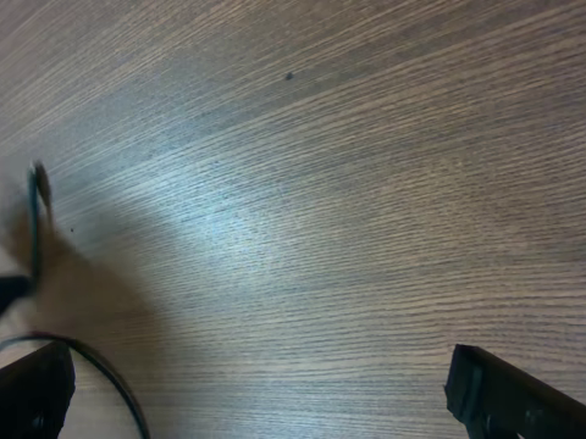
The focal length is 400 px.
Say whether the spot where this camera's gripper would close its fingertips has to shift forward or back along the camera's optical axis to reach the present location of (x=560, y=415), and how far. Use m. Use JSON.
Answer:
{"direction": "back", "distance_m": 0.029}

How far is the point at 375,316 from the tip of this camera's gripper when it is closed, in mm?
123

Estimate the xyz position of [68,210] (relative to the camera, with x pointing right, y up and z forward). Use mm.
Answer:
(-172, 7, 292)

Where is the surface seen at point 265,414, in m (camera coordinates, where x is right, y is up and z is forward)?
(-0.017, -0.120, 0.243)

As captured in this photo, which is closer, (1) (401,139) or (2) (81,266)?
(1) (401,139)

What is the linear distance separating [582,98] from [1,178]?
0.397 metres

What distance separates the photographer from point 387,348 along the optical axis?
0.207 meters

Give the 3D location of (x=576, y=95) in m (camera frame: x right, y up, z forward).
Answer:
(0.112, 0.049, 0.162)

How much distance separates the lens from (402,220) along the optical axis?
19.5cm

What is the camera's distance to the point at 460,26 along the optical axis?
17.5cm

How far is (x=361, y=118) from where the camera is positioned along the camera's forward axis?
19.6 cm

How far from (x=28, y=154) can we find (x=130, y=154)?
112 mm

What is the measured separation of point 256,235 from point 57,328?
0.212 metres

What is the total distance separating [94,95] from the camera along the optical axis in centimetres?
26.5

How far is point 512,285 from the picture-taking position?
0.180 meters

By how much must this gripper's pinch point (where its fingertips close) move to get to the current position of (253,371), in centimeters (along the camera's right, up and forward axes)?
(-1.8, -5.9, 14.8)

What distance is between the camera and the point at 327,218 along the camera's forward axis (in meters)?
0.210

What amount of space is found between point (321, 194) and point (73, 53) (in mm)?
208

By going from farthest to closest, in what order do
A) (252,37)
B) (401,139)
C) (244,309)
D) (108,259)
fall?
(108,259) → (244,309) → (252,37) → (401,139)

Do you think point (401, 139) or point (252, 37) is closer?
point (401, 139)

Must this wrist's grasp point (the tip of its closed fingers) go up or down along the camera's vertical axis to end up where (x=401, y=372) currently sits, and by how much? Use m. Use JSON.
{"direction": "down", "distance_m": 0.044}

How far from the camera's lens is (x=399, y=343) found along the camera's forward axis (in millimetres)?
204

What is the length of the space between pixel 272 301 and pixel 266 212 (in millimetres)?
52

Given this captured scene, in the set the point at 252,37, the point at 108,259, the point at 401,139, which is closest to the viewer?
the point at 401,139

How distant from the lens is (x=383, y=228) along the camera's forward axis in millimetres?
199

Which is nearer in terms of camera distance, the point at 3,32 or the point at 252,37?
the point at 252,37

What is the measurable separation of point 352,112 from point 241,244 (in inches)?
3.83
